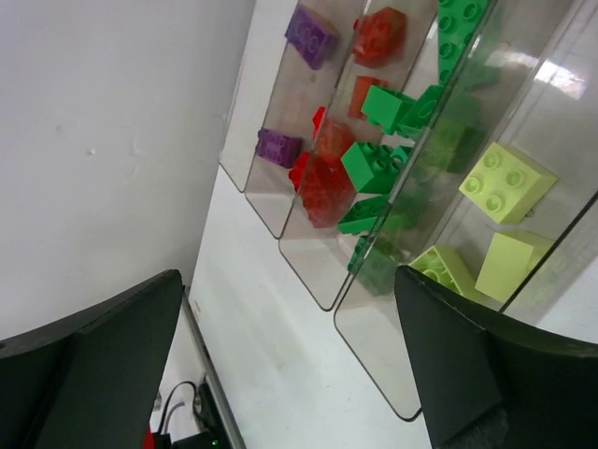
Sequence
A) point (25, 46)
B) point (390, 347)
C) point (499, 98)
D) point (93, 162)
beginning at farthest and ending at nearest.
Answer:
point (93, 162), point (25, 46), point (390, 347), point (499, 98)

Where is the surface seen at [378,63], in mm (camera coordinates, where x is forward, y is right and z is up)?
(250, 53, 111)

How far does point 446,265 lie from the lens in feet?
0.697

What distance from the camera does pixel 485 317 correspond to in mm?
90

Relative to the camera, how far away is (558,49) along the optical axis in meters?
0.185

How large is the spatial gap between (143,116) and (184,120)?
0.204ft

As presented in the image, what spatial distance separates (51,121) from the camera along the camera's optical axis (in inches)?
19.25

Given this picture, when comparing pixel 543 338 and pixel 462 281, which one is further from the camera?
pixel 462 281

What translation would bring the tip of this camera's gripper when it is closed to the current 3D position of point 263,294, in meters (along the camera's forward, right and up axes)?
(0.293, -0.039, -0.061)

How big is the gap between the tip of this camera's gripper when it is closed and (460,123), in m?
0.121

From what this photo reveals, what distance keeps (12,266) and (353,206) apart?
56.2 centimetres

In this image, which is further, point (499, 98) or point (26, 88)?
point (26, 88)

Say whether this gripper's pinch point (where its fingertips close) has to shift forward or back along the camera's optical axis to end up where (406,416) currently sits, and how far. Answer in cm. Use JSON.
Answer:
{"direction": "forward", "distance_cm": 4.5}

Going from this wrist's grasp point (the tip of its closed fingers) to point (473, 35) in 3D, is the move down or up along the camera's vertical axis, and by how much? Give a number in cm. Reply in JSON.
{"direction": "up", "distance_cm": 10.4}

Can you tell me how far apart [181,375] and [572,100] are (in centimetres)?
72.7

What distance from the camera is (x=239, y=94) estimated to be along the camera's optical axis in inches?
19.66

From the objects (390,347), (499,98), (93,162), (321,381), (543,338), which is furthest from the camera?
(93,162)

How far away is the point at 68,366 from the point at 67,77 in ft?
1.705

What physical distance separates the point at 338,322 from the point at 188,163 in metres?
0.473

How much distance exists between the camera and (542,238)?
0.184 m

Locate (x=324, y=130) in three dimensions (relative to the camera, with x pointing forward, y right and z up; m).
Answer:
(0.252, 0.016, 0.066)

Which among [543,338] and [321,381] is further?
[321,381]

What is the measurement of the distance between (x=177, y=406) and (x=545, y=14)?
795 millimetres

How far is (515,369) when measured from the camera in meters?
0.066

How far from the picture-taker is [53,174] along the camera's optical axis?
52.4 centimetres

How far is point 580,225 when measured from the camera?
178mm

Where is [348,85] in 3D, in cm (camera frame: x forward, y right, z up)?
(24.4, 3.1, 9.4)
